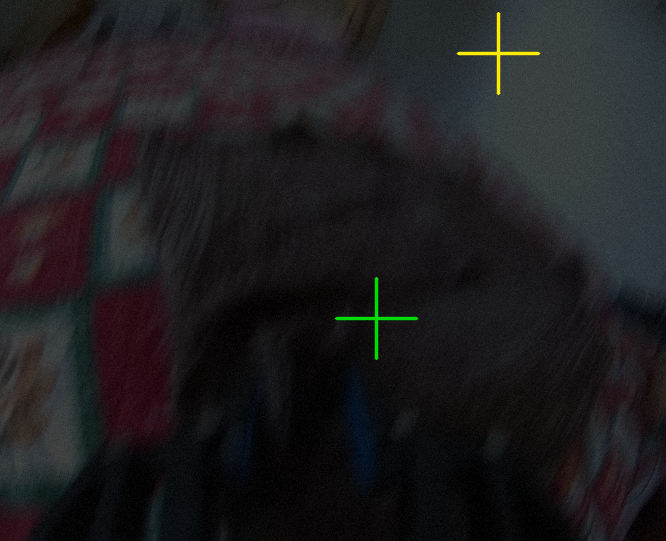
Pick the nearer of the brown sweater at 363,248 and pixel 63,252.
Pixel 63,252
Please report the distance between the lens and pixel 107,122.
0.211m
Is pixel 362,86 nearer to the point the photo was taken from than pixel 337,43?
Yes
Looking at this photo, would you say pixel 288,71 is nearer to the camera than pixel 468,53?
Yes
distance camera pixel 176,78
0.349m
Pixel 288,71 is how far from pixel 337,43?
0.795m
